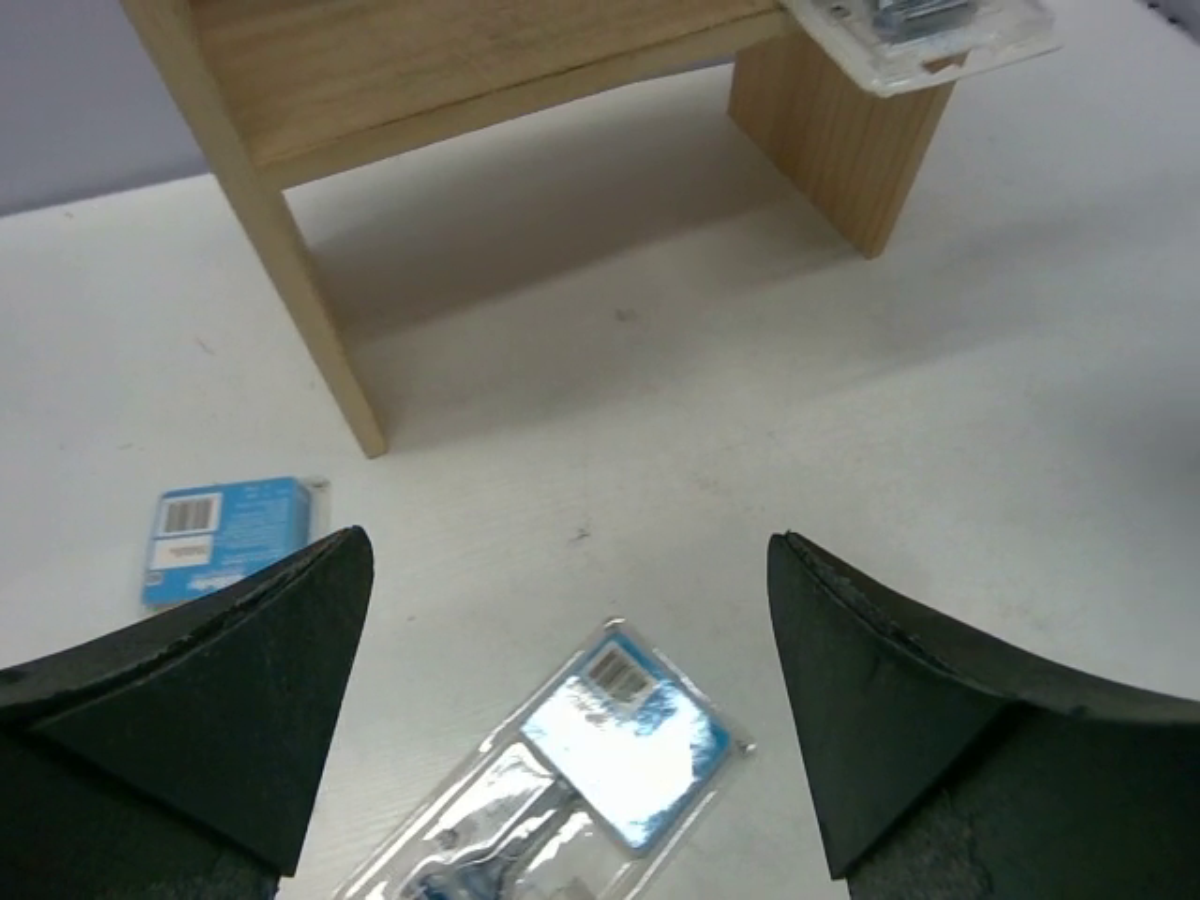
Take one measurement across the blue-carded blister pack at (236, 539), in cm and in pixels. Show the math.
Real span ≈ 8.8 cm
Edges: (148, 551), (311, 529)
Span in the image = √((311 - 148)² + (551 - 529)²) = 164 px
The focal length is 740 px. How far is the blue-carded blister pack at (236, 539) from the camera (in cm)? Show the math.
Depth = focal length × real span / span in the image = 740 × 8.8 / 164 = 39.7 cm
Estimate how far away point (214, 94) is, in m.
0.26
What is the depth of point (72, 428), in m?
0.48
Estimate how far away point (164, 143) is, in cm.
58.1
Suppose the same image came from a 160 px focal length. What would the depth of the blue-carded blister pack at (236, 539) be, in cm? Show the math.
Depth = focal length × real span / span in the image = 160 × 8.8 / 164 = 8.6 cm
